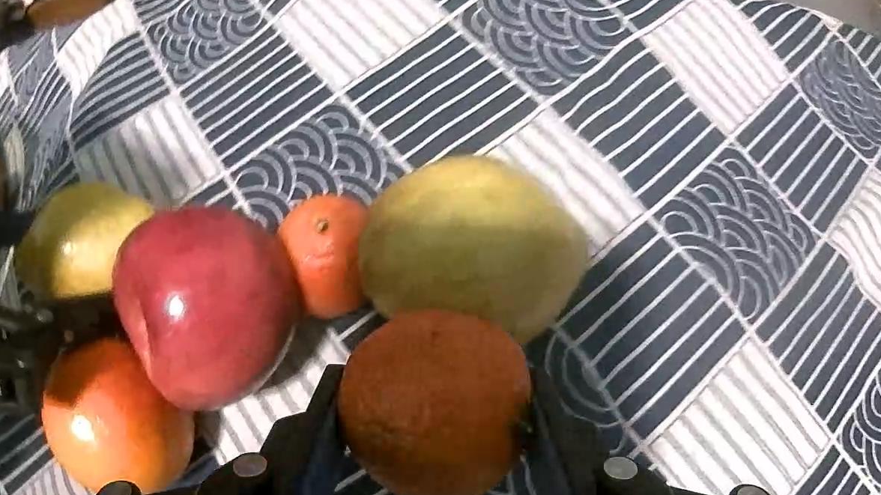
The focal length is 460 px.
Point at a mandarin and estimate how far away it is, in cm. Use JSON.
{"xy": [326, 255], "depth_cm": 16.0}
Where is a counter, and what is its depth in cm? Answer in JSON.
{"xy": [715, 198], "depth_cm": 19.4}
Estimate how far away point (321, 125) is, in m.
0.224
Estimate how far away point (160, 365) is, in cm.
12.8
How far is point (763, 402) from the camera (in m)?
0.161
